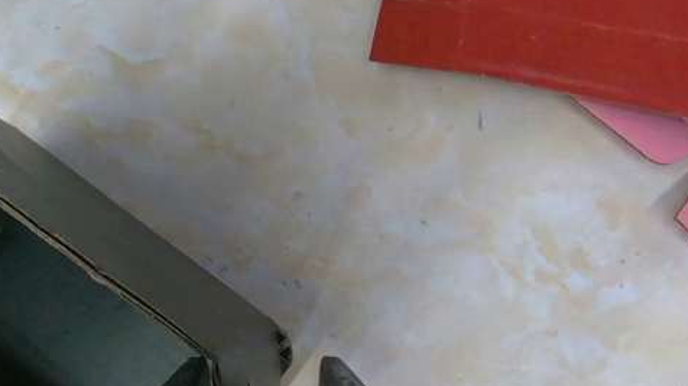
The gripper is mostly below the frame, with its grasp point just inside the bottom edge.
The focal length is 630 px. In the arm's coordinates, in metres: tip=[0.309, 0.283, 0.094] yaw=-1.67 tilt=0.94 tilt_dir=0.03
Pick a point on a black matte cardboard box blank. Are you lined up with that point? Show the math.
Black matte cardboard box blank: pixel (44, 297)
Spot straight below the gripper: (303, 352)
Offset right in the picture ≈ -0.101 m
Offset up in the picture ≈ 0.020 m
Picture right, in the arm's axes = (cos(yaw), sin(yaw)) = (cos(-1.67), sin(-1.67)) = (-0.099, -0.995)
Picture up, in the arm's axes = (-sin(yaw), cos(yaw)) = (0.995, -0.099)
Move = offset right × picture right + offset up × picture up = -0.101 × (-0.099, -0.995) + 0.020 × (0.995, -0.099) = (0.030, 0.099) m
Goal = tip + move = (0.309, 0.283) + (0.030, 0.099) = (0.339, 0.382) m
Length of the move = √(0.030² + 0.099²) = 0.103 m
Lined up (within 0.02 m)? 0.103 ≥ 0.02, so no
